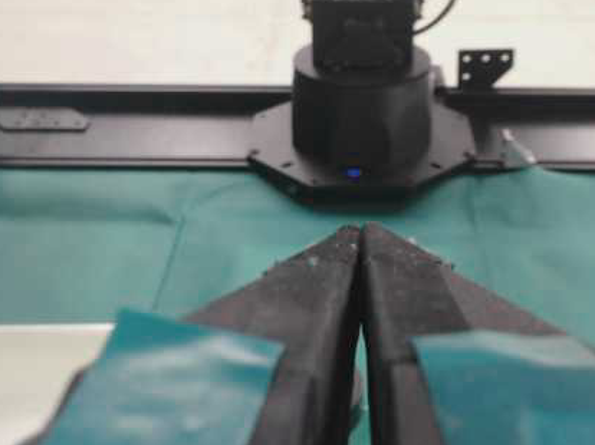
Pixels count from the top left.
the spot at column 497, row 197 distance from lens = 76.8 centimeters
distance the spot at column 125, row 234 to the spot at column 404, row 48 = 28.2 centimeters
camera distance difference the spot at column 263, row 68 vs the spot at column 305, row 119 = 222.6 centimeters
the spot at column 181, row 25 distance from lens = 340.0 centimeters
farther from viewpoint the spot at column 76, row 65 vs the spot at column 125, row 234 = The spot at column 76, row 65
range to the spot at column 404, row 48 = 78.0 centimeters
